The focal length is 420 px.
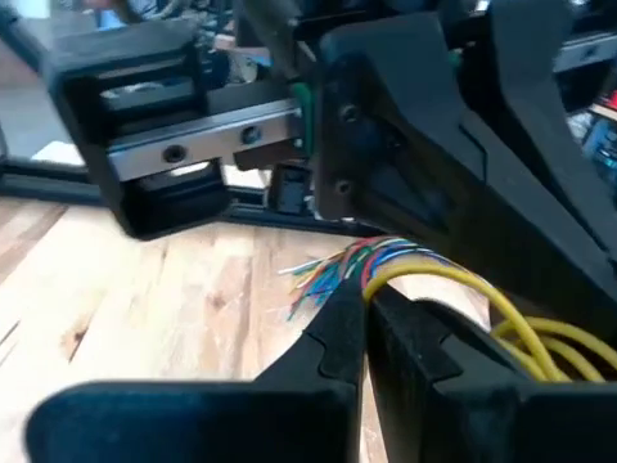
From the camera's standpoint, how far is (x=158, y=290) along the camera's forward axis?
0.397m

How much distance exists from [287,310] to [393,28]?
13.35 inches

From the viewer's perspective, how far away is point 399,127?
0.285ft

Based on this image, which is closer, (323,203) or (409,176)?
(409,176)

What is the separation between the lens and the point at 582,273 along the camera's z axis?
0.070 meters

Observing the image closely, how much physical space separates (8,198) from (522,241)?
0.556 meters

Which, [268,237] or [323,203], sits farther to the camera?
[268,237]

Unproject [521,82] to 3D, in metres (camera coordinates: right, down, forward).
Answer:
(0.046, -0.032, 0.087)

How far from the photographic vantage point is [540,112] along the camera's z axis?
83mm

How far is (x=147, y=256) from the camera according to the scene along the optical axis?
17.17 inches

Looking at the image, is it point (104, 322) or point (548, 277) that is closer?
point (548, 277)

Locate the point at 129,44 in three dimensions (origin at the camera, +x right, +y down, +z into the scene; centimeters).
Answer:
(-4.1, -4.3, 9.6)

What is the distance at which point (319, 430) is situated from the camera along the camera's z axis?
0.035m

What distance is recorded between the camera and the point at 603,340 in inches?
2.96

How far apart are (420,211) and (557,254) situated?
32 mm

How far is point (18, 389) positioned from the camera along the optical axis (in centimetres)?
28.9

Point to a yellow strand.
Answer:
[379, 279]

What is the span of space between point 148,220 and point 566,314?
0.103 m
